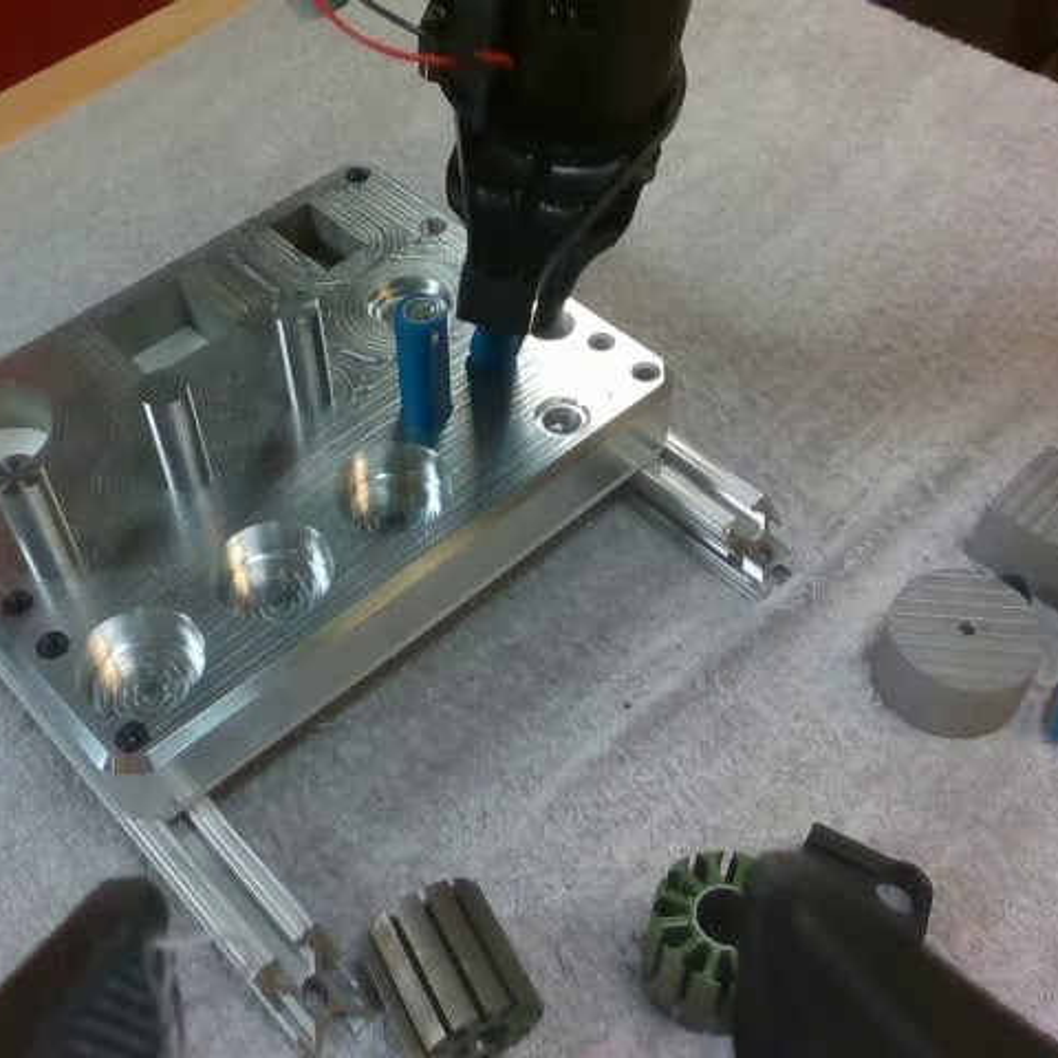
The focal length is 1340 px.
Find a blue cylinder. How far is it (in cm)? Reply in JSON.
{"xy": [419, 320], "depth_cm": 43.8}
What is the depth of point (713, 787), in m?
0.441
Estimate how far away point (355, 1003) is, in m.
0.401
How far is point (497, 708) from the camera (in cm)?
46.6
